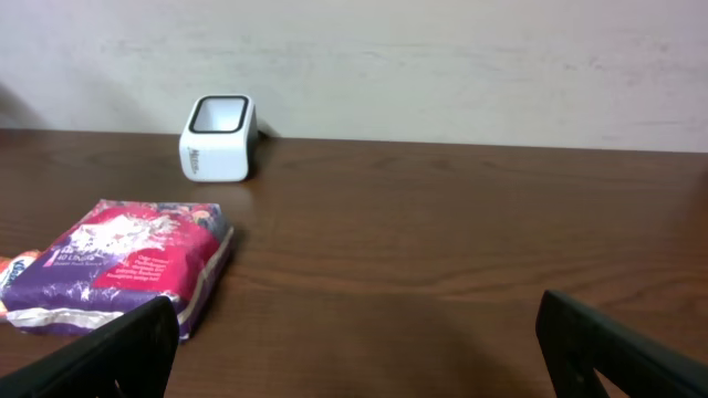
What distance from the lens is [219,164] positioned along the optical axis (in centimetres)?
46.7

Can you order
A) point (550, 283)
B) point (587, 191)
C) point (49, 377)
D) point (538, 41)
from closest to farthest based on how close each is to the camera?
point (49, 377)
point (550, 283)
point (587, 191)
point (538, 41)

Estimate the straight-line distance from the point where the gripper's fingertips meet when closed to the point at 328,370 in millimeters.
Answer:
182

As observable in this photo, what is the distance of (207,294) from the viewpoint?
298mm

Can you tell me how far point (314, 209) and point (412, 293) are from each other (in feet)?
0.54

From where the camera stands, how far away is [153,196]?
453mm

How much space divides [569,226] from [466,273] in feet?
0.51

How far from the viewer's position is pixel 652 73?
52.1 cm

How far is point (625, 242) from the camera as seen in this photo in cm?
37.5

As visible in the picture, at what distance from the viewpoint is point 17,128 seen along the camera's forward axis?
64.8cm

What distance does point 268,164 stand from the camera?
0.53 m

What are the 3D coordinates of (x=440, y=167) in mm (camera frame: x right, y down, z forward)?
(131, -44, 522)

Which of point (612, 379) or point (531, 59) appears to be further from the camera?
point (531, 59)

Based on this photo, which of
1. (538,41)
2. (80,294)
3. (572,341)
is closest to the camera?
(572,341)

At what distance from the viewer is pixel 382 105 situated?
57.4 centimetres

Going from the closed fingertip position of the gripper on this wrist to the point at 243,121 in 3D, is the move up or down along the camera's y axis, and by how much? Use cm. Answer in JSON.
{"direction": "up", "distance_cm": 13.7}

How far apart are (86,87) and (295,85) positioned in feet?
1.17

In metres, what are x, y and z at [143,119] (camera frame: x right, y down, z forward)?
(-0.360, -0.135, 0.619)

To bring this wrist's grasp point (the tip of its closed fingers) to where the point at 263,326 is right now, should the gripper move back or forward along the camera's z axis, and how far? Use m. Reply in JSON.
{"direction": "forward", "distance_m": 0.191}

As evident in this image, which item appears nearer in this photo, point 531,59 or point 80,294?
point 80,294

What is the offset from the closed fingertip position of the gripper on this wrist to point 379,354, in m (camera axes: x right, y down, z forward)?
(0.022, 0.081, 0.170)

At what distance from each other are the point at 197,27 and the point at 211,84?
0.09 metres

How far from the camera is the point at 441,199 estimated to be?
44.8 cm

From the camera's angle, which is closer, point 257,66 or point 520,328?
point 520,328

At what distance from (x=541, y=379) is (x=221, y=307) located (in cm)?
24.9

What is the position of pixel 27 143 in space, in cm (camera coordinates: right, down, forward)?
(-54.1, -9.1, 59.5)

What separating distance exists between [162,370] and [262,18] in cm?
53.6
